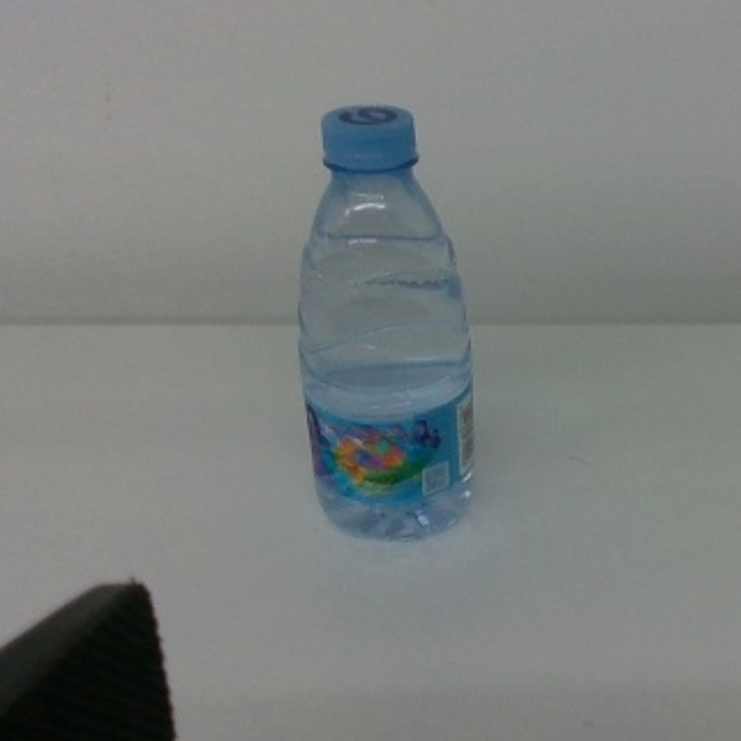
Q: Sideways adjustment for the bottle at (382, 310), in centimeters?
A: 5.8 cm left
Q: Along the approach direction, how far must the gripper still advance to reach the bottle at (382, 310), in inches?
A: ~9.8 in
